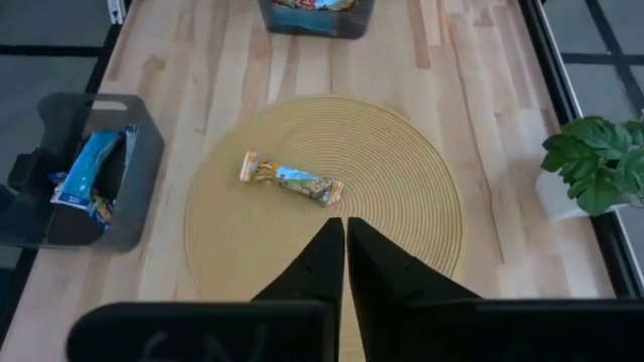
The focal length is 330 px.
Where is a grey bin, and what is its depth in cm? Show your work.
Position in the image: (41, 224)
Endpoints: (77, 246), (85, 95)
Apparent span = √((85 − 77)² + (246 − 95)²) = 151 px
Physical span ≈ 19.6 cm
Distance from the camera = focal length × physical span ÷ apparent span = 330 × 19.6 ÷ 151 = 42.8 cm
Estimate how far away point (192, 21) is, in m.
0.579
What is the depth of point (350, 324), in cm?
37.9
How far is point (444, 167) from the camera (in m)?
0.461
